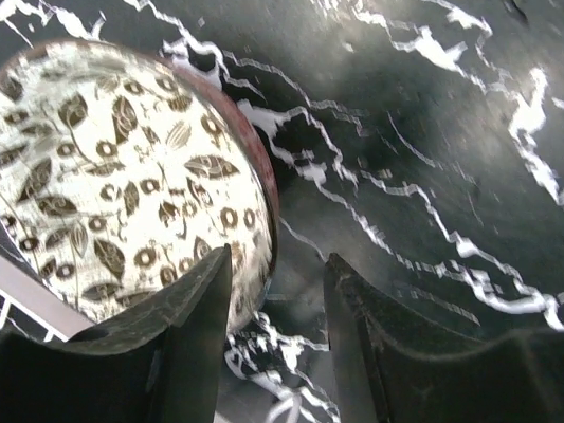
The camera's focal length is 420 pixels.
the depth at the spot at pixel (562,294)?
In camera coordinates, the spot at pixel (562,294) has a depth of 17 cm.
the depth at the spot at pixel (380,242)?
In this image, the depth of the spot at pixel (380,242) is roughly 18 cm.
What is the Euclidean distance between the spot at pixel (79,132) and the spot at pixel (290,126)?
The distance of the spot at pixel (79,132) from the spot at pixel (290,126) is about 9 cm.
Guess how far the spot at pixel (79,132) is from the lens.
The camera's distance to the spot at pixel (79,132) comes out to 17 cm.
How much distance separates the camera from the spot at pixel (290,126)?
Relative to the camera, the spot at pixel (290,126) sits at a depth of 17 cm.
How far is the spot at pixel (380,242) to the spot at pixel (562,294)?
Measured in 3D, the distance from the spot at pixel (380,242) to the spot at pixel (562,294) is 8 cm.
Is the separation between the spot at pixel (315,59) and the camera under 6.2 cm? Write 1 for yes and 0 for no.
0
What distance separates the spot at pixel (319,54) from the camera?
The scene depth at the spot at pixel (319,54) is 15 cm.
